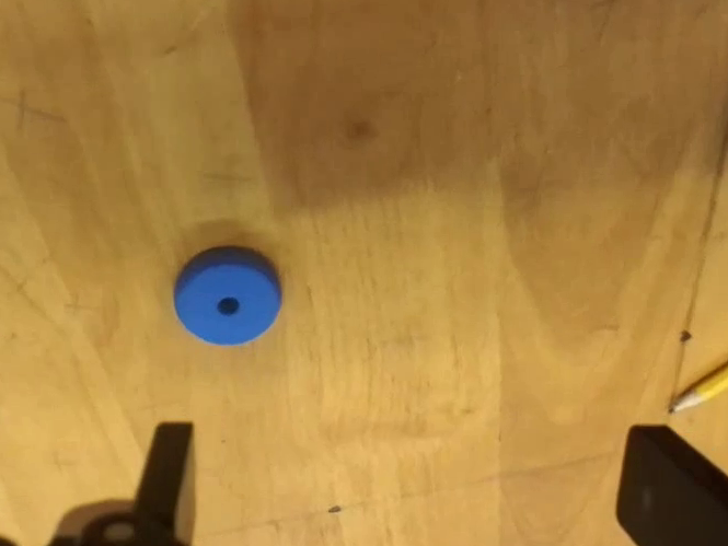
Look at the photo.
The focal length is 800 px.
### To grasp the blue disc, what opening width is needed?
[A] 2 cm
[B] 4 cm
B

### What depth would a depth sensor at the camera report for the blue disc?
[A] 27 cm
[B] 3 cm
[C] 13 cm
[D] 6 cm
A

